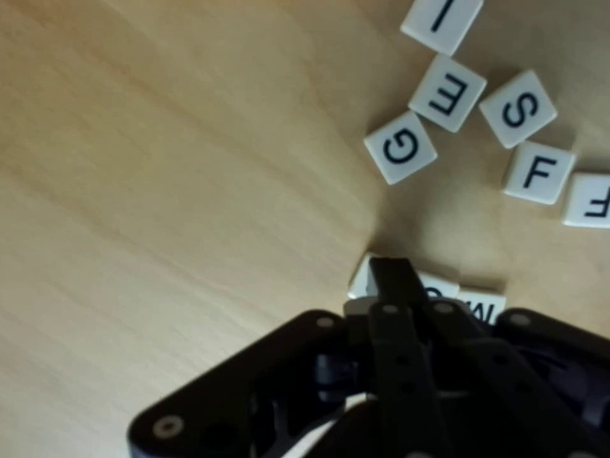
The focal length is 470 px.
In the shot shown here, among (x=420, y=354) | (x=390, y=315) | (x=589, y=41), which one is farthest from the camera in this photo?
(x=589, y=41)

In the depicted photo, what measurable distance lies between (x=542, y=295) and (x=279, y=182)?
0.354 ft

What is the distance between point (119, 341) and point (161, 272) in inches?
1.39

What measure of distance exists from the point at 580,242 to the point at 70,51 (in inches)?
7.31

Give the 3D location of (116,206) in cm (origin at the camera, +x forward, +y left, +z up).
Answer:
(16.5, 6.6, 0.8)

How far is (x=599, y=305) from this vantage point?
17.7cm

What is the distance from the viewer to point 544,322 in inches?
4.65

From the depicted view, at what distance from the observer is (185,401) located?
92 millimetres

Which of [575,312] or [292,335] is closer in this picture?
[292,335]

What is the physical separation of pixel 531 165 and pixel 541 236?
0.029 meters

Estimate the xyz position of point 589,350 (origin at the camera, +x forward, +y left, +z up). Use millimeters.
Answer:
(107, -65, -28)

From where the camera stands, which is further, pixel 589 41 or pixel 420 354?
pixel 589 41

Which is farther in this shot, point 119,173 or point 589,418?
point 119,173

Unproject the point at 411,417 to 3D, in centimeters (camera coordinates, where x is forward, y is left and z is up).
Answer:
(7.9, -1.8, -3.2)

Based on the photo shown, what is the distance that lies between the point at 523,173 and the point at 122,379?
170 mm

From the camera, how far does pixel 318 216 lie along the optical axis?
0.166m

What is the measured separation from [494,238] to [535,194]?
0.021 m

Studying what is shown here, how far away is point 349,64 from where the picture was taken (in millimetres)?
149

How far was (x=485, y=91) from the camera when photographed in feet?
0.497

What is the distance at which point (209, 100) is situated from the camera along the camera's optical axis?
6.02 inches

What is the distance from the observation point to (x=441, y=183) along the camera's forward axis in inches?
6.36

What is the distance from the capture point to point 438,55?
14.5cm

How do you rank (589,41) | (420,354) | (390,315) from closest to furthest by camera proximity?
1. (420,354)
2. (390,315)
3. (589,41)
